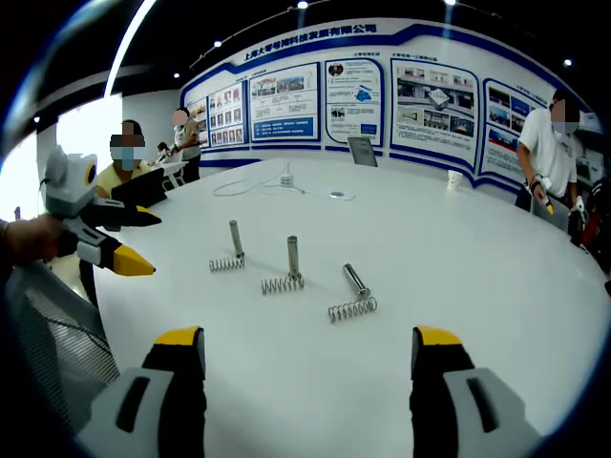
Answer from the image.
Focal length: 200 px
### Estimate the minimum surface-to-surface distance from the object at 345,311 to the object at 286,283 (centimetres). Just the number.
5

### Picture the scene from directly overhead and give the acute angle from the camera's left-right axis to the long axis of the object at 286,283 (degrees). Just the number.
11

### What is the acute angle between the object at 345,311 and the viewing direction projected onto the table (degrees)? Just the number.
77

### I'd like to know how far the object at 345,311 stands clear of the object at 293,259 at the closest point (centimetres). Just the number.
6

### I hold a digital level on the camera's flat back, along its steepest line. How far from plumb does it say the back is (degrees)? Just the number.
28

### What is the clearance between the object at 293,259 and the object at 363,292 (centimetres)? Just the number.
6

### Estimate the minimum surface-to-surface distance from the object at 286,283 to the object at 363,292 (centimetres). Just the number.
5

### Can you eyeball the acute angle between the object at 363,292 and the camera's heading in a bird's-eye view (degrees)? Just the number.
13

